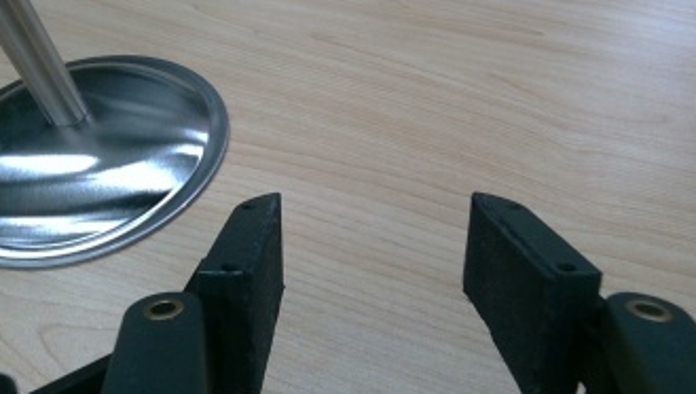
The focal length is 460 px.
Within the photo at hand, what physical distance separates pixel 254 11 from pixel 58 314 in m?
0.23

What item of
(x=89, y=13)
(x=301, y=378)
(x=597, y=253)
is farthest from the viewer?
(x=89, y=13)

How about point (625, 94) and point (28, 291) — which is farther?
point (625, 94)

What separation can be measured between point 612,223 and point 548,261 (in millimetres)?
163

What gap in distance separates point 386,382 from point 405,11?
24.9 centimetres

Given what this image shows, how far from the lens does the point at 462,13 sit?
1.045 feet

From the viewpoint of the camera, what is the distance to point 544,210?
0.21 metres

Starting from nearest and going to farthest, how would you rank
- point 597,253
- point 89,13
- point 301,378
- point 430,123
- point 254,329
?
point 254,329
point 301,378
point 597,253
point 430,123
point 89,13

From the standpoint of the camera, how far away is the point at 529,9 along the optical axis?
0.32 metres

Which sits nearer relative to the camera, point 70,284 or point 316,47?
point 70,284

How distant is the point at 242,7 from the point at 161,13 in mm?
55

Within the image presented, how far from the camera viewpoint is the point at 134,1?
0.32 metres

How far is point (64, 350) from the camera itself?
16.7 cm

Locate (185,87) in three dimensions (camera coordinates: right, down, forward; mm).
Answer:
(-91, -61, 255)

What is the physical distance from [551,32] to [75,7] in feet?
1.07

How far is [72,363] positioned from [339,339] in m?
0.10

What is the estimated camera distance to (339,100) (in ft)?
0.85

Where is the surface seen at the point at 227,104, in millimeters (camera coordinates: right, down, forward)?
(-67, -51, 254)

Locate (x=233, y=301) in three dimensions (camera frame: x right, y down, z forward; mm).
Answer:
(-18, 16, 71)

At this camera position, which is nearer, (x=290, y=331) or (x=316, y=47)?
(x=290, y=331)

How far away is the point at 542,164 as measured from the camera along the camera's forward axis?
0.763ft

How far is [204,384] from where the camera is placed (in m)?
0.05

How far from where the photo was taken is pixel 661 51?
295 millimetres
